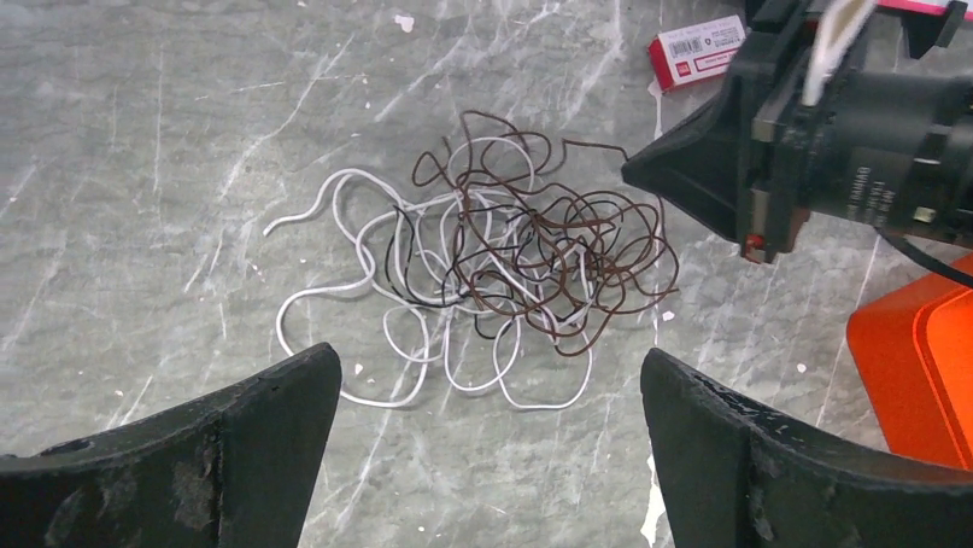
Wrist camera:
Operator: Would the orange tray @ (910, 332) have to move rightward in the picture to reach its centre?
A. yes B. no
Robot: B.
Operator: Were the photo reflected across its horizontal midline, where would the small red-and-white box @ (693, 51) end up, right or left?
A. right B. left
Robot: A.
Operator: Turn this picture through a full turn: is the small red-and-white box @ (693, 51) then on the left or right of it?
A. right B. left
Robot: A.
